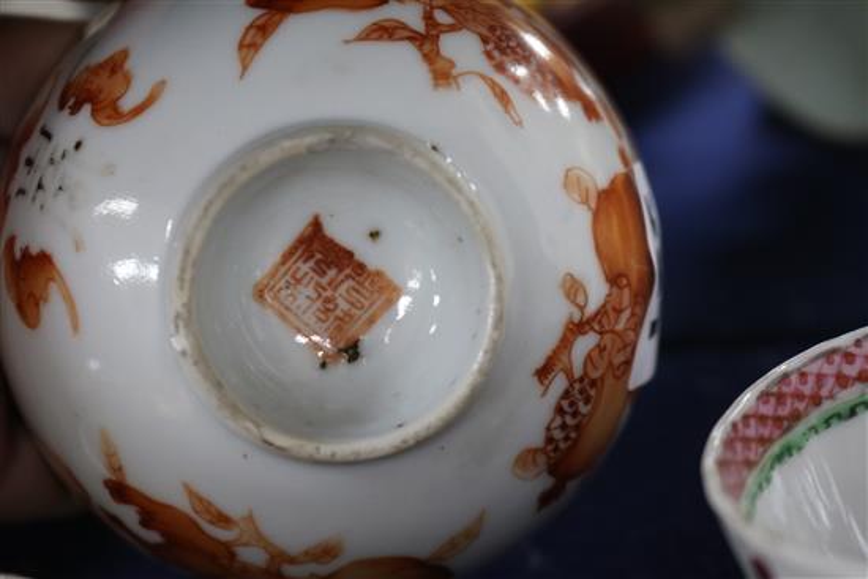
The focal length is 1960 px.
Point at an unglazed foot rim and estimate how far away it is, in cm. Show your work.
Pixel: (297, 384)
Opposite edges: (291, 453), (385, 128)
Span in pixels = sqrt((385 - 291)**2 + (453 - 128)**2) = 338 px
True span ~ 4.9 cm
Depth = focal length * true span / span in pixels = 1960 * 4.9 / 338 = 28.4 cm
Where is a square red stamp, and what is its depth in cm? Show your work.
Pixel: (325, 292)
Opposite edges: (276, 261), (376, 322)
Span in pixels = sqrt((376 - 276)**2 + (322 - 261)**2) = 117 px
True span ~ 1.7 cm
Depth = focal length * true span / span in pixels = 1960 * 1.7 / 117 = 28.5 cm
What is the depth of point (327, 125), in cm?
28.5
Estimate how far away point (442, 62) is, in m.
0.297
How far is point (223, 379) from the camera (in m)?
0.287
